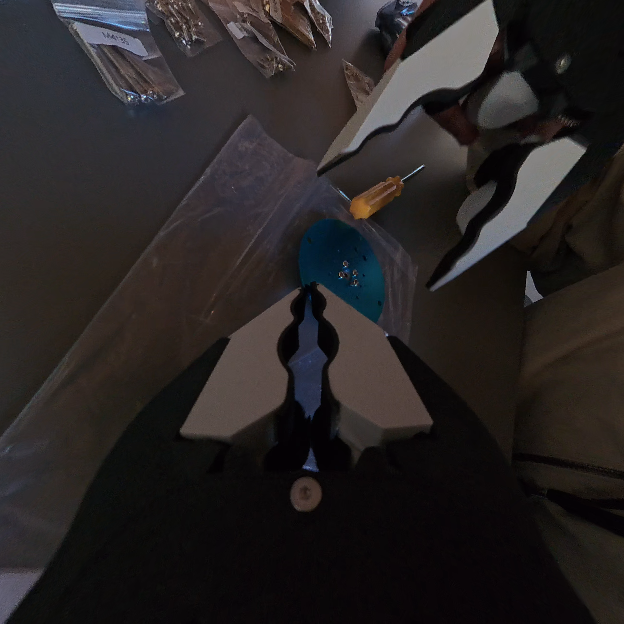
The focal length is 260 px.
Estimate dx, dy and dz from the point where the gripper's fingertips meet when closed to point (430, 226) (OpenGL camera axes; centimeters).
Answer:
(11.8, 7.0, -10.7)

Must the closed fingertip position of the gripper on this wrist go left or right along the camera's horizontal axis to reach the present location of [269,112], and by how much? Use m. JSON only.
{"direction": "left", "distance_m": 0.030}

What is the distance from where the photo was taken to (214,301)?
0.135 metres

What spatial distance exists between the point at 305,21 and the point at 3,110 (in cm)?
23.8

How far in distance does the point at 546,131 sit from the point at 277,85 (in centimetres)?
17.8

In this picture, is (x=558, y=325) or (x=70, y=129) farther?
(x=558, y=325)

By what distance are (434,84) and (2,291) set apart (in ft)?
0.678

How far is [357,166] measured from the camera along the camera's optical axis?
22.2 centimetres

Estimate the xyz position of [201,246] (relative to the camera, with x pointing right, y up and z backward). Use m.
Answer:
(-0.058, 0.034, -0.138)

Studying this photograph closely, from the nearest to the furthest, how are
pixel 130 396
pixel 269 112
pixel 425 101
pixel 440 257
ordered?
1. pixel 130 396
2. pixel 425 101
3. pixel 269 112
4. pixel 440 257

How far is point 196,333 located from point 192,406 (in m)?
0.063

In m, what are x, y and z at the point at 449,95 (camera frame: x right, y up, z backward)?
(0.070, 0.111, -0.133)

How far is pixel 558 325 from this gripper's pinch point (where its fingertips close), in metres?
0.308

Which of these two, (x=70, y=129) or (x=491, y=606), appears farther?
(x=70, y=129)

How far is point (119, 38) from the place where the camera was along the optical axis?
0.450ft

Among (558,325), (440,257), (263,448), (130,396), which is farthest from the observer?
(558,325)

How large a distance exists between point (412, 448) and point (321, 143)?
219 mm

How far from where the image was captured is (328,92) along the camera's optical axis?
225 millimetres

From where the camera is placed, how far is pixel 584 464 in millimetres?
230

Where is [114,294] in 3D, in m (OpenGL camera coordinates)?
(-0.086, 0.008, -0.113)

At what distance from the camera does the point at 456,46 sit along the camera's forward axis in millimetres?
123

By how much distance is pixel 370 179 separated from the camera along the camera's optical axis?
0.227m

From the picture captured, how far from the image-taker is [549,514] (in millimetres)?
236

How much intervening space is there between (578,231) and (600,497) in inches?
10.99

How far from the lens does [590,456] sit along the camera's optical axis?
228 mm

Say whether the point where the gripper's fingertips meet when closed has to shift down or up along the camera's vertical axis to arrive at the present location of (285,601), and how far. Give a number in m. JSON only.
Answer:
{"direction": "down", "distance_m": 0.057}

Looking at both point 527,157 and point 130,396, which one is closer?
point 130,396
